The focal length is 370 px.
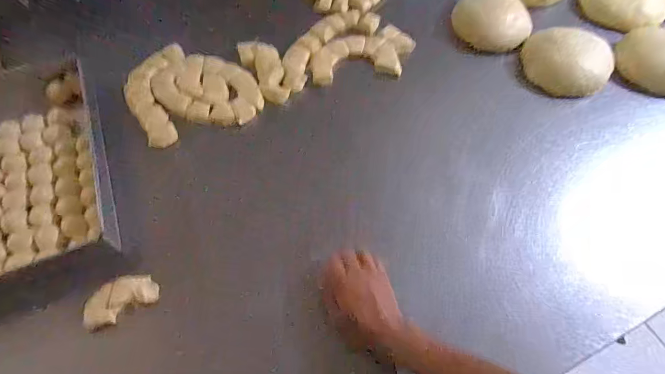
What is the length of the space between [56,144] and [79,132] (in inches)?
1.57

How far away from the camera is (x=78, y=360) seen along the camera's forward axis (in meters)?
0.506

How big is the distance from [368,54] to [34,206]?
2.188ft

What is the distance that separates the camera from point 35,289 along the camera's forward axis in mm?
498

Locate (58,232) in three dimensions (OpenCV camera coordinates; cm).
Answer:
(-41.1, 6.8, 55.7)

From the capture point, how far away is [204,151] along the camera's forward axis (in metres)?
0.675

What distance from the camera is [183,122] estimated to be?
27.18 inches

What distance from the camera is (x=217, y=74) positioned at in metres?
0.750

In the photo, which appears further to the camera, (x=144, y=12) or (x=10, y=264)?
(x=144, y=12)

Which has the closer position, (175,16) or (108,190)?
(108,190)

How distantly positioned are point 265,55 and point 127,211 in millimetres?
397

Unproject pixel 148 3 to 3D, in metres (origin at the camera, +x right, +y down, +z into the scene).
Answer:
(-0.532, -0.532, 1.074)

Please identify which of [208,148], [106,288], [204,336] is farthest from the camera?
[208,148]

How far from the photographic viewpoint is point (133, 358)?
0.534 m

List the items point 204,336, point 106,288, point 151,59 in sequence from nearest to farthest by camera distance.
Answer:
point 106,288 < point 204,336 < point 151,59

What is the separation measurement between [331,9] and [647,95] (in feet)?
2.430

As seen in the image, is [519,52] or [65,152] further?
[519,52]

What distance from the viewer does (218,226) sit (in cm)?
64.8

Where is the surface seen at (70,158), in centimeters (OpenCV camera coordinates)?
(-43.9, -4.7, 62.3)

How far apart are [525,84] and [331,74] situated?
17.00 inches

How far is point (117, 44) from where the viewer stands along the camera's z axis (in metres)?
1.050

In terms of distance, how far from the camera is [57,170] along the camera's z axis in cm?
61.0

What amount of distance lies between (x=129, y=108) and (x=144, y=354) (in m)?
0.433
